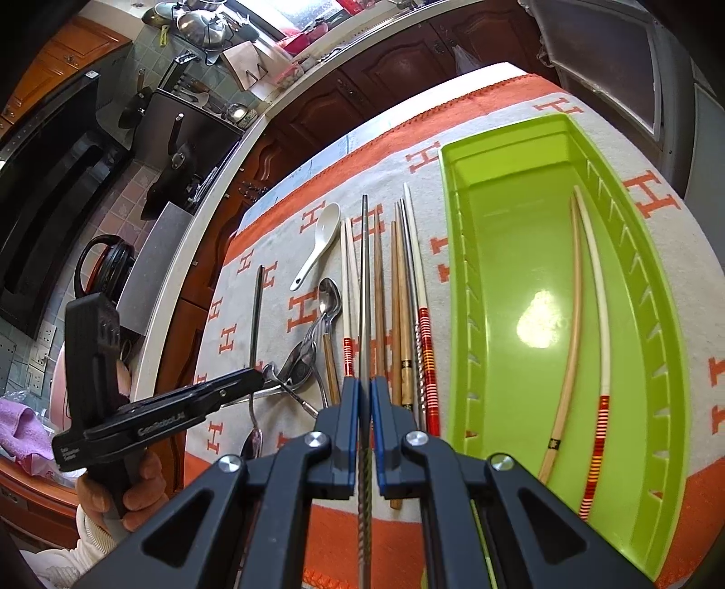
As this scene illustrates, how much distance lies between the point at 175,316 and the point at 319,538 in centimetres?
52.9

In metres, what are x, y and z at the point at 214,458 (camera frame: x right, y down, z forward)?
(-0.203, 0.198, 0.298)

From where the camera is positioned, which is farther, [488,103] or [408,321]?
[488,103]

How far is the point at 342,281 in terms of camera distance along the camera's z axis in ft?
0.863

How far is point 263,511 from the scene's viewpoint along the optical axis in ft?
0.163

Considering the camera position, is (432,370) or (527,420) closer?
(527,420)

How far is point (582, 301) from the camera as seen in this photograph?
12.9 centimetres

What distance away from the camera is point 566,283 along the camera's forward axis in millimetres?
139

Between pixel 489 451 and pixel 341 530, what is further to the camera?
pixel 341 530

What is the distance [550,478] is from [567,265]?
0.424 ft

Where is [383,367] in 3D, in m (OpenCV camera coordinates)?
(0.014, 0.040, 0.198)

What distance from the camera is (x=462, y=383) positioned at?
0.410 feet

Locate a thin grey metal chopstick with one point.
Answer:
[364, 272]

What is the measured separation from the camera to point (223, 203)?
2.141 feet

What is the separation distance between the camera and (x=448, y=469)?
0.064 metres

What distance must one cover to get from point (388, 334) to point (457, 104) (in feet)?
1.057

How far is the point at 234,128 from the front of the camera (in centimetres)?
81.5

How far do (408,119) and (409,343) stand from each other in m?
0.329
